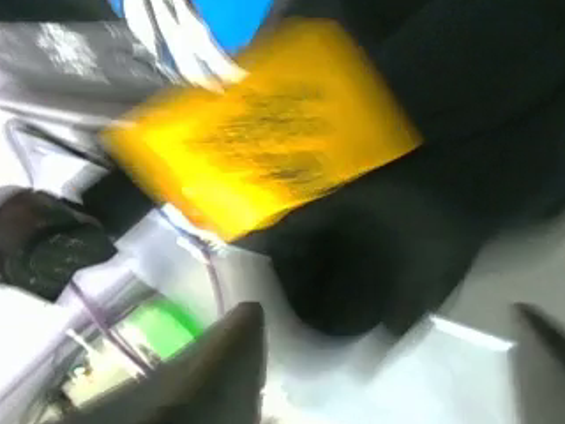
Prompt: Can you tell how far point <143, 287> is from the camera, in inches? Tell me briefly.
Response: About 35.9 inches.

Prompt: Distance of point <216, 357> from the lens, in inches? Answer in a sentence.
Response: The camera is 4.5 inches from point <216, 357>.

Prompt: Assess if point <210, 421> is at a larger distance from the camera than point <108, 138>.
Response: no

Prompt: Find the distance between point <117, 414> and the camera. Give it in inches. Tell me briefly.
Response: Estimated at 3.6 inches.

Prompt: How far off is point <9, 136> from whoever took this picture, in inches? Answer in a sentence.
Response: It's roughly 33.5 inches from the lens.

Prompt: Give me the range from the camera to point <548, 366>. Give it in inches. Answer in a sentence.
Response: The camera is 4.5 inches from point <548, 366>.

